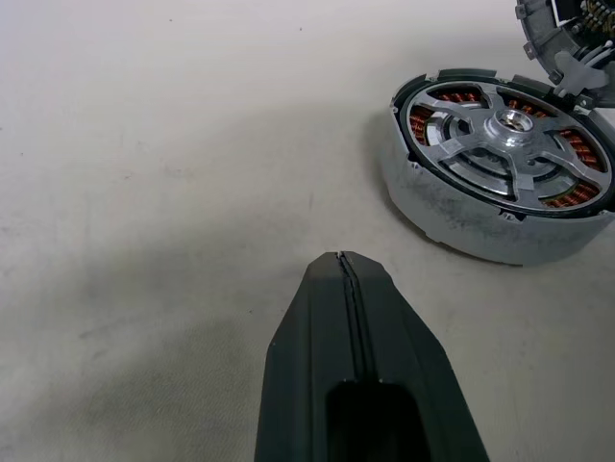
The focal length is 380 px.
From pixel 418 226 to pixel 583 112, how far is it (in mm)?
90

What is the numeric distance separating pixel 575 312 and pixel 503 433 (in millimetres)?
52

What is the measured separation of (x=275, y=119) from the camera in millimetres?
178

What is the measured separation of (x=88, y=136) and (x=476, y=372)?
0.174 m

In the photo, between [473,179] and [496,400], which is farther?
[473,179]

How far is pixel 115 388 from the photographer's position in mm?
100

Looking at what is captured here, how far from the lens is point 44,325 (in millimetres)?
109

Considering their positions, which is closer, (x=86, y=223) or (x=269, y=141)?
(x=86, y=223)

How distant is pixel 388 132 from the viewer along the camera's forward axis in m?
0.147

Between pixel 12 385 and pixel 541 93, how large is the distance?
213 mm

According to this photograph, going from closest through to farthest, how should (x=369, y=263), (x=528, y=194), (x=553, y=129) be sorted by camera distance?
(x=369, y=263) → (x=528, y=194) → (x=553, y=129)

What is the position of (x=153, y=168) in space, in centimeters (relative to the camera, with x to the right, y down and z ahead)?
(-6.2, -2.6, 15.2)

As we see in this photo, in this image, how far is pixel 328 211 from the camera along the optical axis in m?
0.144

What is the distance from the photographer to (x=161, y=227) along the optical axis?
13.4cm

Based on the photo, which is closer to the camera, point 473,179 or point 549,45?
point 473,179

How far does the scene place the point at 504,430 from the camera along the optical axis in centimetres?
9.9

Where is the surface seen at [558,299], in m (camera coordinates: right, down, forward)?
(0.084, 0.023, 0.126)

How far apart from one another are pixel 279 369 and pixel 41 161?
0.473ft

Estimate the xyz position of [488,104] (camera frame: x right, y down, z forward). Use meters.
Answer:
(0.075, -0.053, 0.156)

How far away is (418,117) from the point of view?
14.8cm

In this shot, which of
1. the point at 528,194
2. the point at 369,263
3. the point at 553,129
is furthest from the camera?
the point at 553,129

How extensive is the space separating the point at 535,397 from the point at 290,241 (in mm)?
87

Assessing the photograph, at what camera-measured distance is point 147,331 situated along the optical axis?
0.362 feet
